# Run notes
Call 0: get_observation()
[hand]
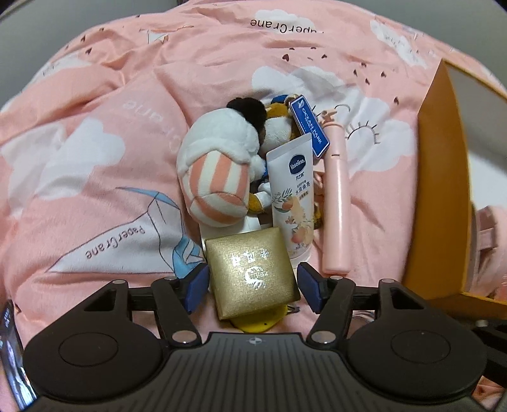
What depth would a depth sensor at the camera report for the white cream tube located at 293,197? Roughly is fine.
7 in

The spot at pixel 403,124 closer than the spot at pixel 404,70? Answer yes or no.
yes

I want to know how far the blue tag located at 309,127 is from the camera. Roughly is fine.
9 in

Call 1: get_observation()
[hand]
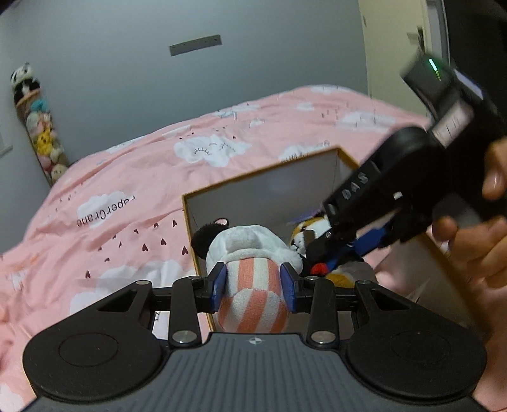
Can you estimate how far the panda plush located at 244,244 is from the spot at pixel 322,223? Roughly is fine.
4 in

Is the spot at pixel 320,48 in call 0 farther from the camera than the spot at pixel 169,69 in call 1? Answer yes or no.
no

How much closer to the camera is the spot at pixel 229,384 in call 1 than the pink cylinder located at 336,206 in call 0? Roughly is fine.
7 in

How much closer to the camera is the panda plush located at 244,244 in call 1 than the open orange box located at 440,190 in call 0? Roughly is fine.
1 in

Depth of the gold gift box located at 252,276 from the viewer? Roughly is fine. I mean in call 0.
6 in

